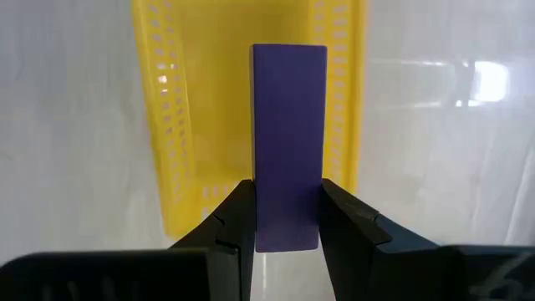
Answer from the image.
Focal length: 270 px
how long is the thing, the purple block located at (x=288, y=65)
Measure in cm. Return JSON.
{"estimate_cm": 7.2}
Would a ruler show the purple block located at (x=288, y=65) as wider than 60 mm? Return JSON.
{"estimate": false}
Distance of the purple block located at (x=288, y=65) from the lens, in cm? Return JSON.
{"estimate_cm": 8.6}
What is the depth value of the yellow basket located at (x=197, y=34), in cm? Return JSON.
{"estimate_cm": 17.3}
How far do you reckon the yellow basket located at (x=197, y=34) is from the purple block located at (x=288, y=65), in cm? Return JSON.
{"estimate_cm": 11.0}
